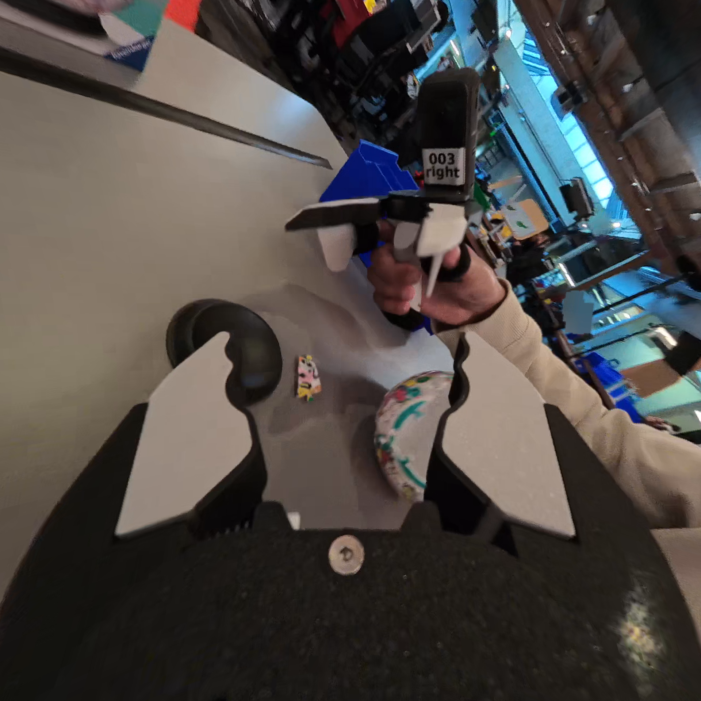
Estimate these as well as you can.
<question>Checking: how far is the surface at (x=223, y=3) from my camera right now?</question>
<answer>227.5 cm</answer>
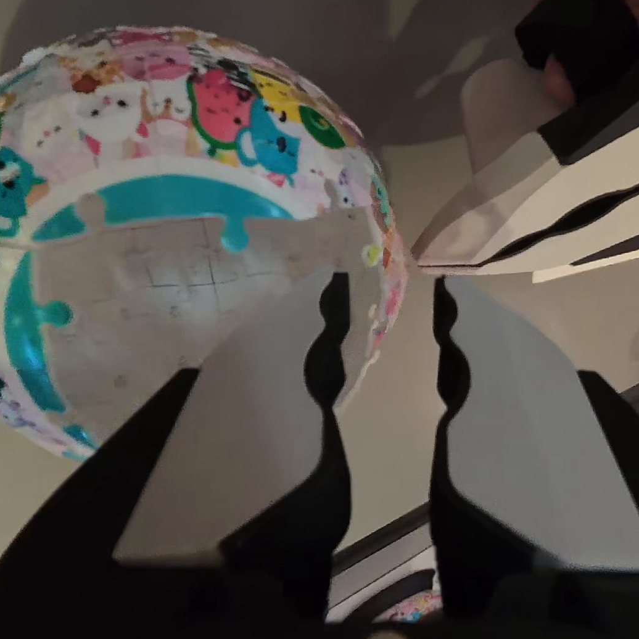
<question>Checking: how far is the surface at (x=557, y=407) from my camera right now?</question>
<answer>8.0 cm</answer>
